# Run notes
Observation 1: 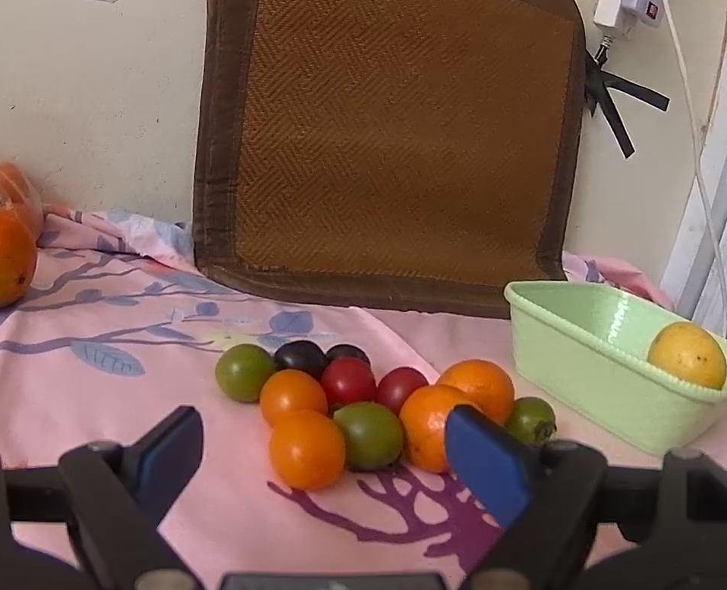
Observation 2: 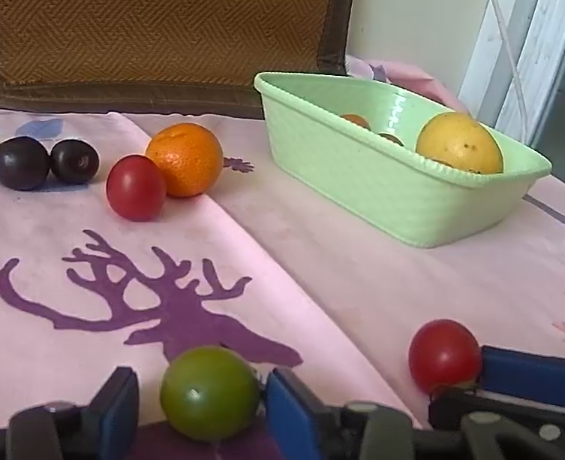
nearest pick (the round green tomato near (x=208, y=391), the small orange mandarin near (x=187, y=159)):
the round green tomato
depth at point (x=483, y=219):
33.6cm
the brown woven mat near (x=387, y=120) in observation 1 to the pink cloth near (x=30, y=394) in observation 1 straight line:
37.8cm
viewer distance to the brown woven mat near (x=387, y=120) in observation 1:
48.9cm
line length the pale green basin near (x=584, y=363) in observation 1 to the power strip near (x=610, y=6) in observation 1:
41.5cm
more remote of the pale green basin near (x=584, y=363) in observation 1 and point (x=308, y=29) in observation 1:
point (x=308, y=29) in observation 1
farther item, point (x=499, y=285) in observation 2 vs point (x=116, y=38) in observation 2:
point (x=116, y=38) in observation 2
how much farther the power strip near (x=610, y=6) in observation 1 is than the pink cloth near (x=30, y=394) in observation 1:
29.1cm
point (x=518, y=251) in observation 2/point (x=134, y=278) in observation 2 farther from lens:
point (x=518, y=251) in observation 2
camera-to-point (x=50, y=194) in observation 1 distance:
42.3cm
